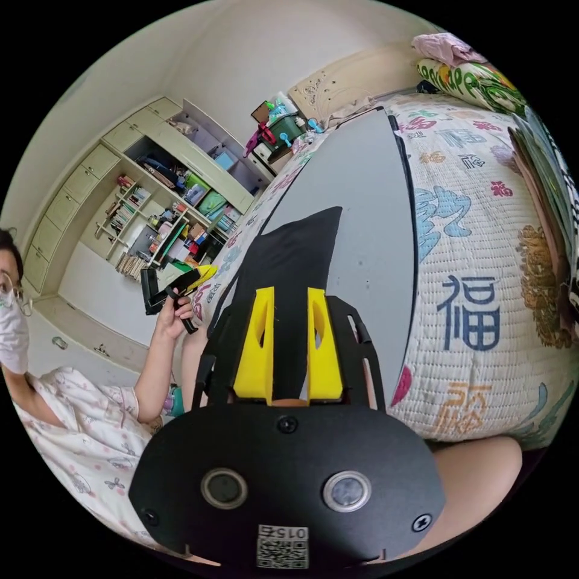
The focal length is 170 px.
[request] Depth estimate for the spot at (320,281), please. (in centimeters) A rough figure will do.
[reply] 28 cm.
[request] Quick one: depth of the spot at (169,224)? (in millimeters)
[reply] 2135 mm.
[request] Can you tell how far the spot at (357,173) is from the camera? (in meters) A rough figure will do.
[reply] 0.41 m.
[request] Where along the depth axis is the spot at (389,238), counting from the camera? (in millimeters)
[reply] 250 mm.
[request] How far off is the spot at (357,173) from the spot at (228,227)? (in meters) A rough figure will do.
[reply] 2.85 m.
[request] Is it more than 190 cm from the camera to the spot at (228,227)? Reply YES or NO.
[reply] YES.
